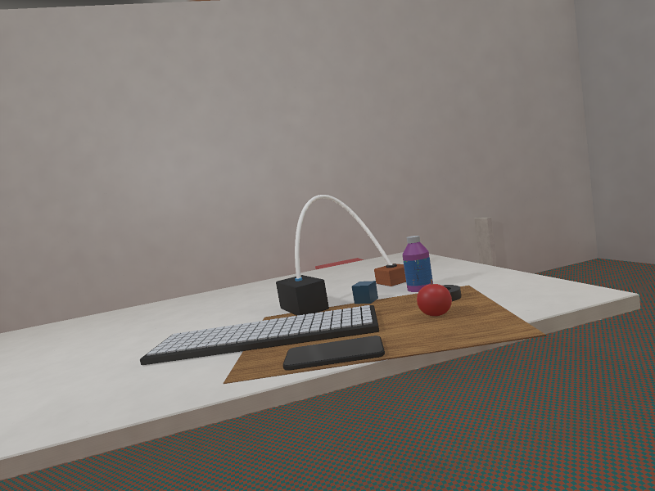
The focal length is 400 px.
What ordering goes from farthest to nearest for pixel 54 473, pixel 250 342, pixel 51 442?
pixel 54 473 > pixel 250 342 > pixel 51 442

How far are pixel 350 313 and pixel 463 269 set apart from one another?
0.44 metres

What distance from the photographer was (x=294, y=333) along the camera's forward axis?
703 millimetres

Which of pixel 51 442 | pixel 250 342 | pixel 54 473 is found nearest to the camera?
pixel 51 442

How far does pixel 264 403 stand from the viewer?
541 mm

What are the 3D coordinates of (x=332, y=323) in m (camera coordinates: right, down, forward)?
(0.008, 0.142, 0.722)

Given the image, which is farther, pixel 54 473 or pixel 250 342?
pixel 54 473

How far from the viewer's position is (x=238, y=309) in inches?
40.76

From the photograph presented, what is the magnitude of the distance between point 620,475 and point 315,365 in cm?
120.6

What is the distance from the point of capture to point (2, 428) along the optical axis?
55.7cm

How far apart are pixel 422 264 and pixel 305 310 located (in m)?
0.28

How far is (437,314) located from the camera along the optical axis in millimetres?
704

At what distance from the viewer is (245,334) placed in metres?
0.75

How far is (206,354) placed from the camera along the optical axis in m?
0.71

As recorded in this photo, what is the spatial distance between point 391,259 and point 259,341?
81.1cm

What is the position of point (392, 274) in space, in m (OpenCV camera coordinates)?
(0.164, 0.073, 1.000)

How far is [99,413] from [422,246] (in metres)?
0.69

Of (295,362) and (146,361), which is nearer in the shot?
(295,362)

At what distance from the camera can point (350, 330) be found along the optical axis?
0.69m

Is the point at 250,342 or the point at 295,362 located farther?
the point at 250,342

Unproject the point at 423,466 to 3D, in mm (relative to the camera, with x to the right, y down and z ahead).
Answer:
(334, 766, 1375)

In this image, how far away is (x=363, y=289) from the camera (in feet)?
2.88

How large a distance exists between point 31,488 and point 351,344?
1.81 meters
